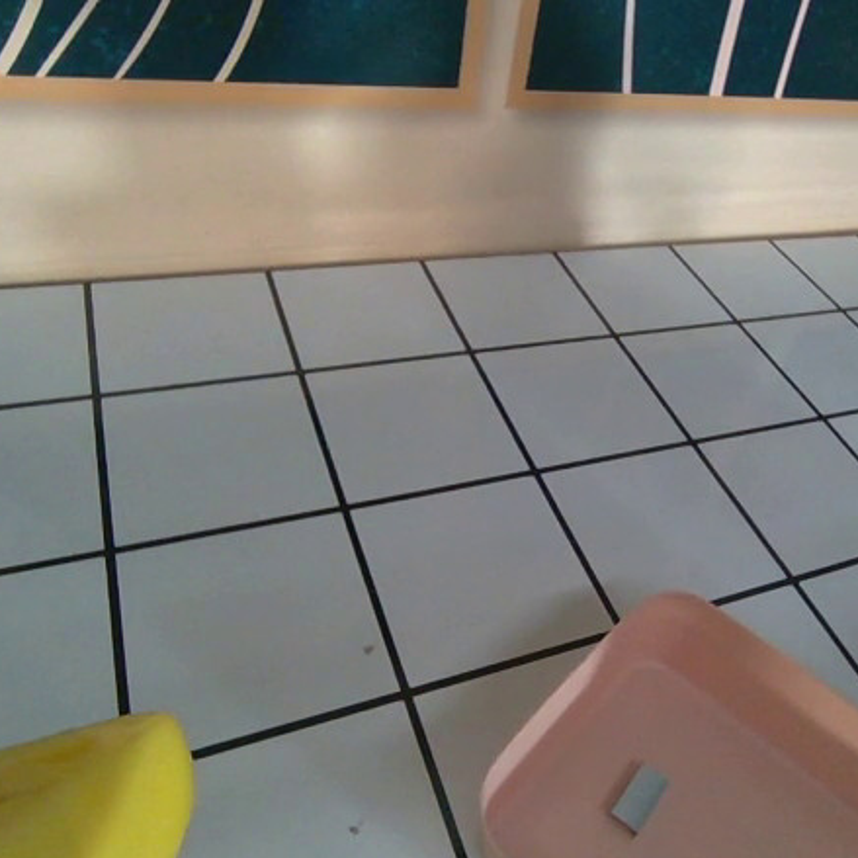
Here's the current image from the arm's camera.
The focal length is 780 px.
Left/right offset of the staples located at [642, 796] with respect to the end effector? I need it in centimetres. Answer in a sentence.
The side-to-side move that centers the gripper on the staples located at [642, 796] is 3.5 cm to the right.
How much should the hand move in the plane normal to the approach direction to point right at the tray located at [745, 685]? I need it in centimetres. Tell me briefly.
Move 7.9 cm to the right and 14.6 cm down.
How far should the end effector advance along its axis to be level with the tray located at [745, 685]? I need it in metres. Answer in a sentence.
For the fingertips to be even with the tray located at [745, 685], the arm must advance 0.176 m.
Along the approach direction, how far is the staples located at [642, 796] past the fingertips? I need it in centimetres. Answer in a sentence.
The approach depth from the fingertips to the staples located at [642, 796] is about 14.0 cm.
